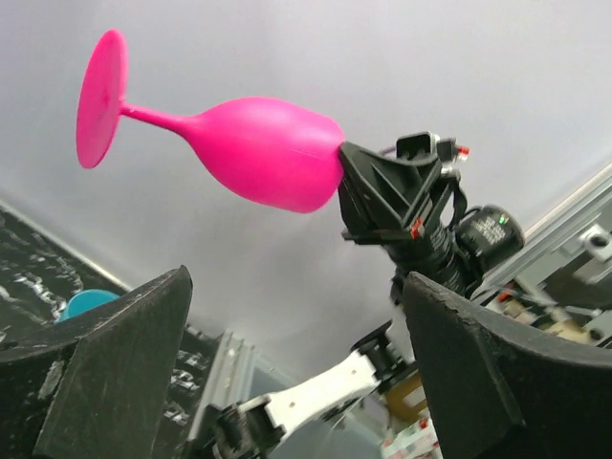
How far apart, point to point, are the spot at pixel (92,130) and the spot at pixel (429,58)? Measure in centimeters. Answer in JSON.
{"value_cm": 51.4}
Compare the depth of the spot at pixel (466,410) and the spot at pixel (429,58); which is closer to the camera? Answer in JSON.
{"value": "spot at pixel (466,410)"}
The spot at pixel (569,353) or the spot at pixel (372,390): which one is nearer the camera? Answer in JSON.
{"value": "spot at pixel (569,353)"}
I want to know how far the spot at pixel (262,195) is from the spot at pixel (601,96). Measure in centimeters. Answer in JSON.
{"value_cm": 61.4}
